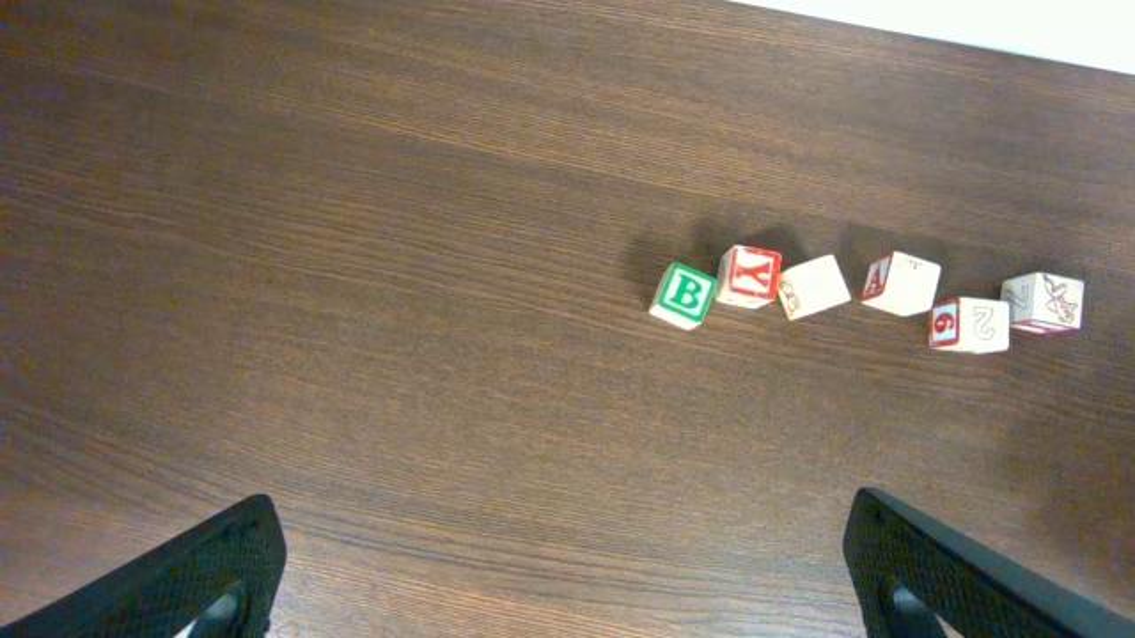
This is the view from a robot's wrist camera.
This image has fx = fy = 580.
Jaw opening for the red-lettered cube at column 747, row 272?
3.5 centimetres.
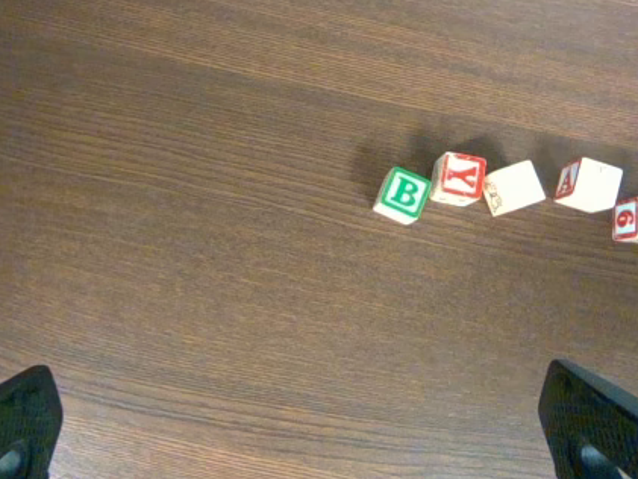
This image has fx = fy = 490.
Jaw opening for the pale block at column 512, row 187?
3.8 centimetres.
